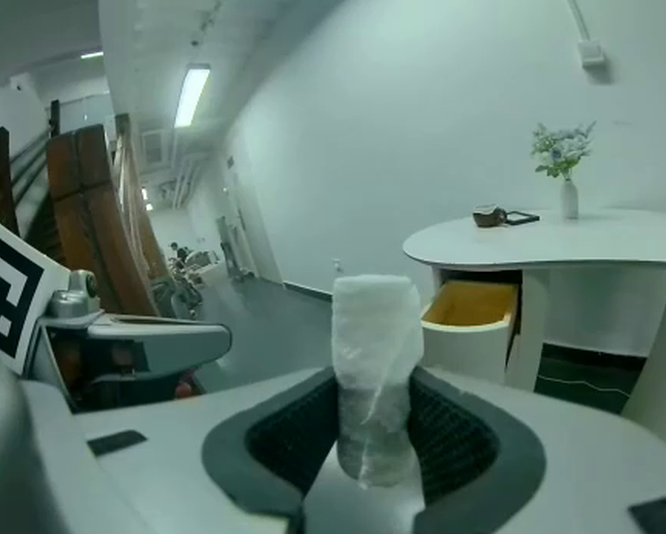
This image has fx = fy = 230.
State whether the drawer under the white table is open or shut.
The drawer is open.
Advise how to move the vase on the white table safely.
Grip the vase gently around its body and keep it upright so the flowers don't tip out.
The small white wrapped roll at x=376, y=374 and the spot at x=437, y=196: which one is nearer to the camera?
The small white wrapped roll at x=376, y=374
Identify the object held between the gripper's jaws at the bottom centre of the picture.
A white roll in clear wrapping
